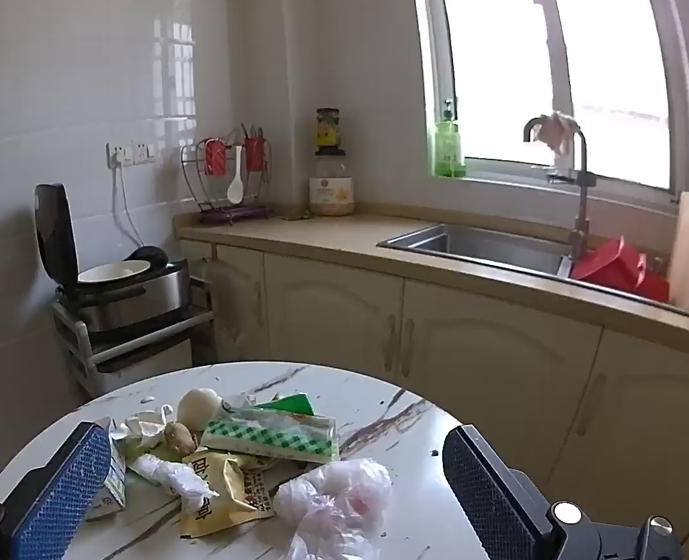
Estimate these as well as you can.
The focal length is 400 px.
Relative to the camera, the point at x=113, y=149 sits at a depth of 42.5 in.
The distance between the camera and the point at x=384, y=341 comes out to 35.6 in.
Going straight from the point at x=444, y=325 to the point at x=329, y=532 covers 22.9 in.
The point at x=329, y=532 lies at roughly 11.0 in from the camera.
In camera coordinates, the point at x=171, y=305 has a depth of 40.4 in.
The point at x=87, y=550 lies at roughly 9.3 in from the camera.
